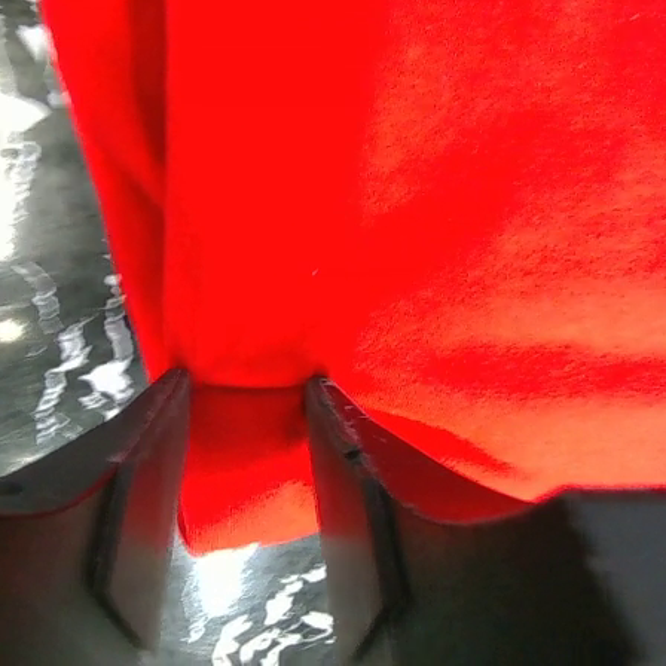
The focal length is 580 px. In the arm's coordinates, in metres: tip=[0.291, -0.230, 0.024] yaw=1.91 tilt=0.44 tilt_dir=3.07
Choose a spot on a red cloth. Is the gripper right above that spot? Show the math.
Red cloth: pixel (422, 179)
Where the gripper would land: (244, 389)
Offset right in the picture ≈ 0.035 m
Offset up in the picture ≈ 0.055 m
Picture right, in the arm's axes = (cos(yaw), sin(yaw)) = (cos(1.91), sin(1.91)) = (-0.333, 0.943)
Picture up, in the arm's axes = (-sin(yaw), cos(yaw)) = (-0.943, -0.333)
Move = offset right · picture right + offset up · picture up = 0.035 · (-0.333, 0.943) + 0.055 · (-0.943, -0.333) = (-0.064, 0.015) m
Goal = tip + move = (0.291, -0.230) + (-0.064, 0.015) = (0.227, -0.215) m
Length of the move = √((-0.064)² + 0.015²) = 0.066 m
Lined up (within 0.02 m)? 0.066 ≥ 0.02, so no
